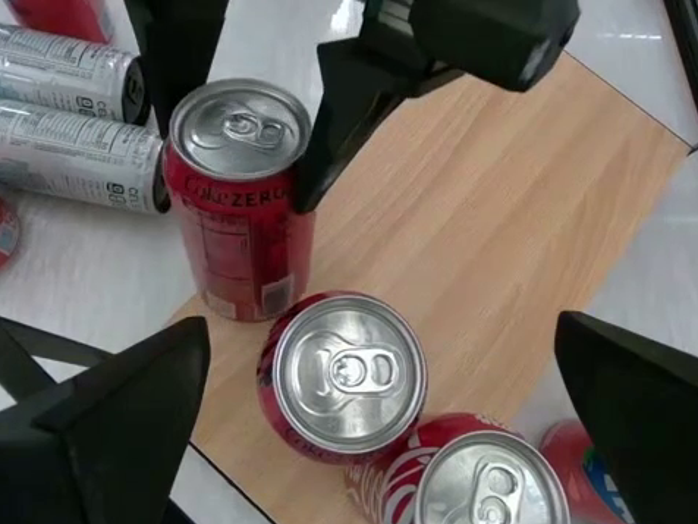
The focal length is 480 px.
If a background remover erased everything farther away than the nearer of the white can @ (65, 154) and the Coca-Cola can @ (342, 360), would the white can @ (65, 154) survive?
Options: no | yes
Answer: no
For an observer way out past the Coca-Cola can @ (342, 360) and the white can @ (65, 154), facing the camera, which would be the background object, the Coca-Cola can @ (342, 360) or the white can @ (65, 154)?
Options: the white can | the Coca-Cola can
Answer: the Coca-Cola can
After rotating the image 180 degrees, is the Coca-Cola can @ (342, 360) on the left or right of the white can @ (65, 154)?
Options: left | right
Answer: left
After turning the image 90 degrees clockwise, is the white can @ (65, 154) above or below the Coca-Cola can @ (342, 360)?
Options: below | above
Answer: above
